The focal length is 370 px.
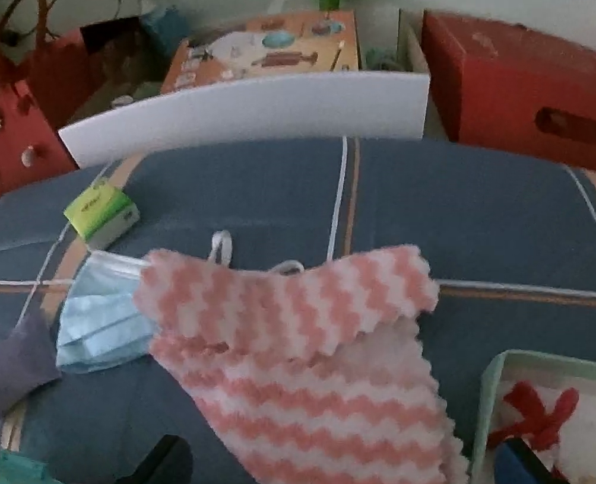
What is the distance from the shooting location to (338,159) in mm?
279

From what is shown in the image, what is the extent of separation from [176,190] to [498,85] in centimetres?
32.9

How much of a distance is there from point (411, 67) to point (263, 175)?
0.871ft

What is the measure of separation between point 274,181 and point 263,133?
101mm

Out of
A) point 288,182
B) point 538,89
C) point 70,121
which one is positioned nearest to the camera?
point 288,182

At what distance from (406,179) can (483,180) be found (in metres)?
0.060

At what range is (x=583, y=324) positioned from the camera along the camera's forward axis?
0.535 feet

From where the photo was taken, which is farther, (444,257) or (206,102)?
(206,102)

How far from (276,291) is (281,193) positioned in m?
0.094

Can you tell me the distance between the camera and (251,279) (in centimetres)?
19.1

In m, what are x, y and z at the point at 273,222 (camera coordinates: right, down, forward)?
(-0.016, -0.013, 0.240)

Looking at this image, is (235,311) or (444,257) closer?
(235,311)

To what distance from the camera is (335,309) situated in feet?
0.541

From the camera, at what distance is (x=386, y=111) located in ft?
1.055

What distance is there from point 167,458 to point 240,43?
456 mm

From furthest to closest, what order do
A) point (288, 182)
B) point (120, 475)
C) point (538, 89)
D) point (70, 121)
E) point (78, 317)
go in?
point (70, 121)
point (538, 89)
point (288, 182)
point (78, 317)
point (120, 475)

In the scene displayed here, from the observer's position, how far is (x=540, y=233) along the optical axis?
21.1cm

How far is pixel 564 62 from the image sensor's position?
34.0 cm

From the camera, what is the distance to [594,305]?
17.0 cm

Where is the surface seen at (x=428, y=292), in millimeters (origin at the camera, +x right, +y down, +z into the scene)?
(60, 22, 160)

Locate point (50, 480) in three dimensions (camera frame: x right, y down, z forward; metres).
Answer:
(-0.087, 0.071, 0.082)

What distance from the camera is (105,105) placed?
0.394 metres

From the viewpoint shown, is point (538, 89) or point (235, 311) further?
point (538, 89)
